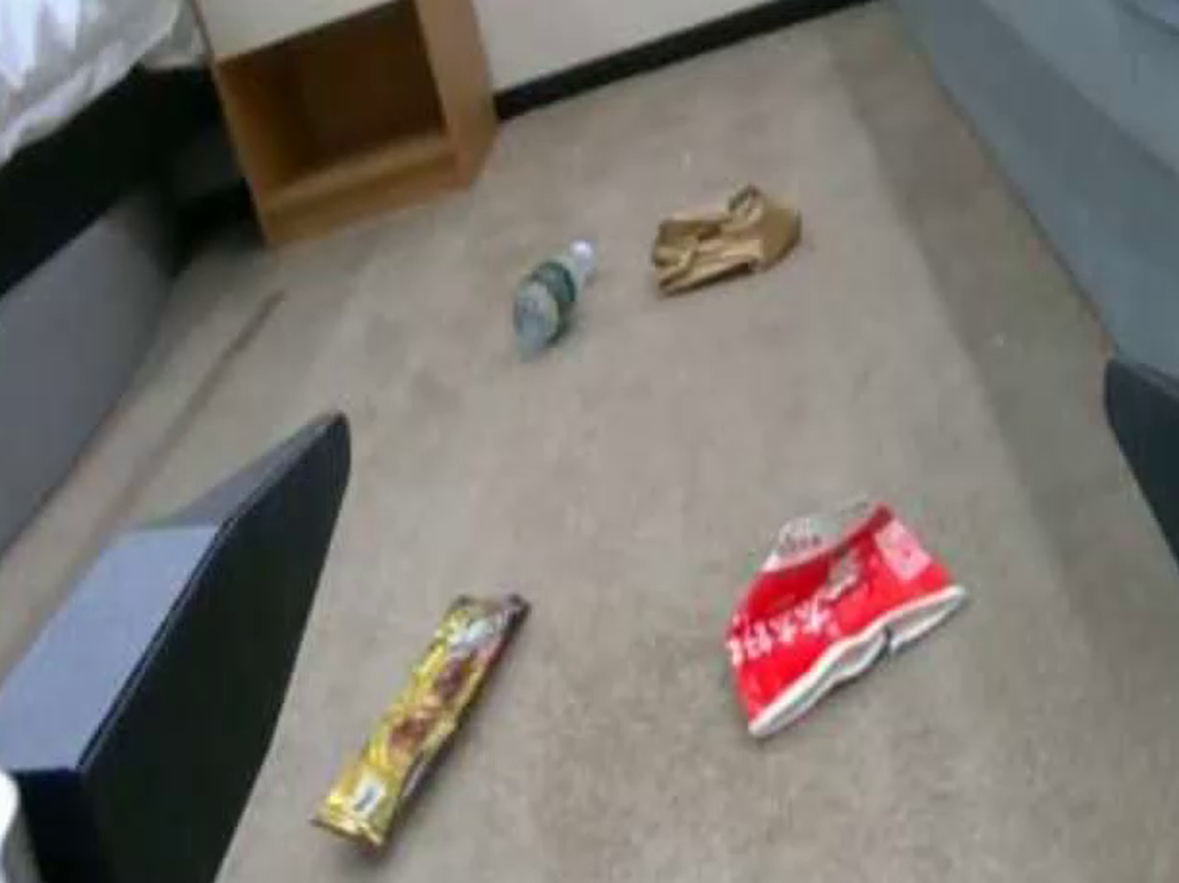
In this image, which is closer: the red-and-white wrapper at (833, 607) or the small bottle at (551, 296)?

The red-and-white wrapper

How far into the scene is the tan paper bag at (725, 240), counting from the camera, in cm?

Approx. 113.0 cm

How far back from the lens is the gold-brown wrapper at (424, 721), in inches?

Approx. 27.2 in

